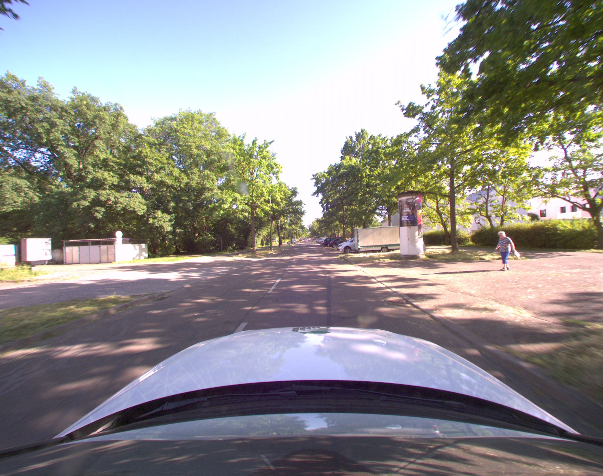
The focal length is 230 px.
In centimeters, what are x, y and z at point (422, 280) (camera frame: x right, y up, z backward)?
(424, -147, -804)

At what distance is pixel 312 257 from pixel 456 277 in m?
12.4

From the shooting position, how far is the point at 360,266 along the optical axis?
12.6 metres

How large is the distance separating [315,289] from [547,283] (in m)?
6.60

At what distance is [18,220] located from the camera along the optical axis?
31063mm

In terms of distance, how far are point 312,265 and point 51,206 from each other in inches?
1178

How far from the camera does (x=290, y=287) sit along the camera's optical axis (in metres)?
7.61

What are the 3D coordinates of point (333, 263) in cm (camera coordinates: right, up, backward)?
(202, -159, -1471)

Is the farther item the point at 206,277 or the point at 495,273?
the point at 206,277

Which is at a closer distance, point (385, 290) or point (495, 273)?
point (385, 290)

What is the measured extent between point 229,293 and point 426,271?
814 cm

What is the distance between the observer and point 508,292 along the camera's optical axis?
5.78m

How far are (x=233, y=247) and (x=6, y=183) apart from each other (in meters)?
25.2

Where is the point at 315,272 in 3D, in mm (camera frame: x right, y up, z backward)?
(657, -1577, -10866)

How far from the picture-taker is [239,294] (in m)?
7.14

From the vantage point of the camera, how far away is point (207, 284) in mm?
9515

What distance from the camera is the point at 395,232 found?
19.8m

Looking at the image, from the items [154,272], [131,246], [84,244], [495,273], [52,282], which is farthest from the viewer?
[84,244]

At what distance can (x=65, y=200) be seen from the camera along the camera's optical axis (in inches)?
1144

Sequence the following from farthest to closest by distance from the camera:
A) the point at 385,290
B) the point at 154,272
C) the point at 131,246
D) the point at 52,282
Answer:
the point at 131,246, the point at 154,272, the point at 52,282, the point at 385,290

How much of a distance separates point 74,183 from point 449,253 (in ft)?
132

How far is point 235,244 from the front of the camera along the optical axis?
4280 cm
